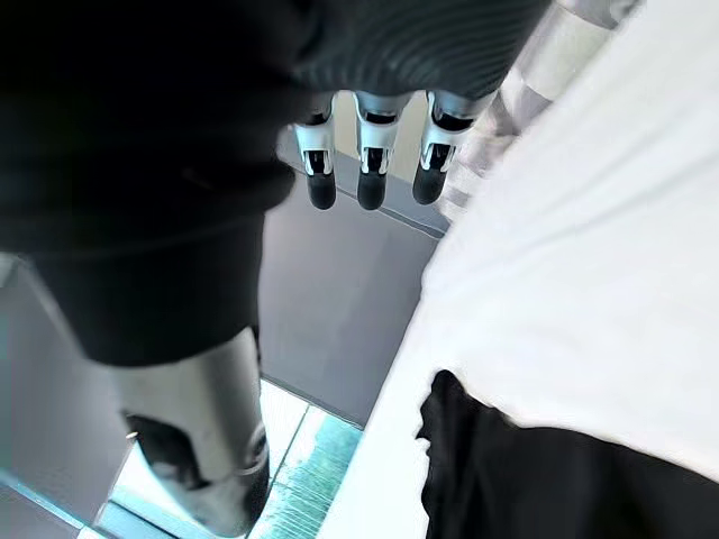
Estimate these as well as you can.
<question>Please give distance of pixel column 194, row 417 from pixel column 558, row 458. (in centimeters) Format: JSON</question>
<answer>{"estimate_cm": 16.1}</answer>
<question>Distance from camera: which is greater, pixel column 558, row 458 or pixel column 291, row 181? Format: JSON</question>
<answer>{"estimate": "pixel column 558, row 458"}</answer>
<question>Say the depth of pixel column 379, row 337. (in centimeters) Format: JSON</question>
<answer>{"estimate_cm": 131.9}</answer>
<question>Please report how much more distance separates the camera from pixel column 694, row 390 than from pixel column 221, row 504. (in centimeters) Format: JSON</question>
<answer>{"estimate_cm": 5.3}</answer>
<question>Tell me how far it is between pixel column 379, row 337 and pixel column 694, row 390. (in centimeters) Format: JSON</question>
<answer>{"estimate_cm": 119.7}</answer>
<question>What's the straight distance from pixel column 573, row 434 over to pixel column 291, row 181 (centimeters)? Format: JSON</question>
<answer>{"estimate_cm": 17.4}</answer>
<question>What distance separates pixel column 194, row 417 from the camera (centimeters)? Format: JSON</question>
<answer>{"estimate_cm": 6.7}</answer>
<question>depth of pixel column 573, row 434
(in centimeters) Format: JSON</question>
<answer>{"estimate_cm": 15.8}</answer>
